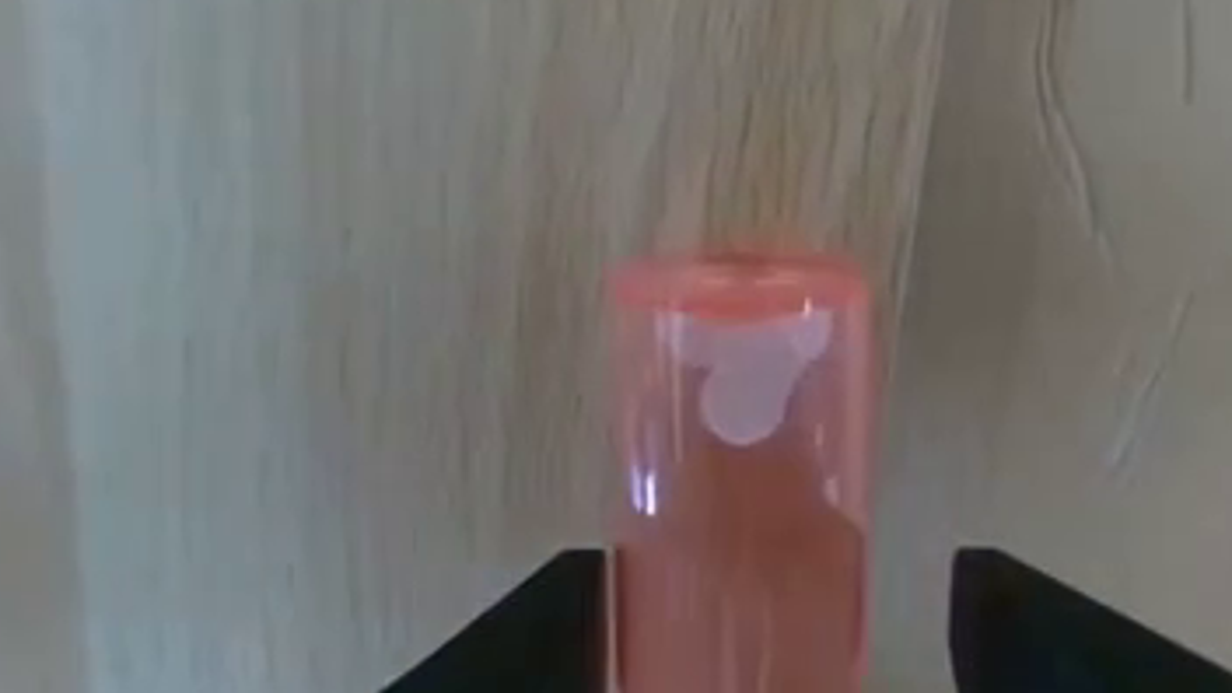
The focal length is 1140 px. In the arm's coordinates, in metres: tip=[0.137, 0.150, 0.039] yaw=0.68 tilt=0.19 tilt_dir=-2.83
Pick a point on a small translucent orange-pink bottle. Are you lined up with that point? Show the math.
Small translucent orange-pink bottle: at (740, 603)
Spot straight below the gripper: (798, 595)
Gap right in the image ≈ -0.005 m
Gap up in the image ≈ 0.002 m
Image right, in the arm's axes = (cos(yaw), sin(yaw)) = (cos(0.68), sin(0.68)) = (0.778, 0.629)
Image up, in the arm's axes = (-sin(yaw), cos(yaw)) = (-0.629, 0.778)
Move = gap right * image right + gap up * image up = -0.005 * (0.778, 0.629) + 0.002 * (-0.629, 0.778) = (-0.005, -0.002) m
Goal = tip + move = (0.137, 0.150) + (-0.005, -0.002) = (0.132, 0.148) m
Distance to move = sqrt((-0.005)^2 + (-0.002)^2) = 0.005 m
Lined up (within 0.02 m)? 0.005 < 0.02, so yes
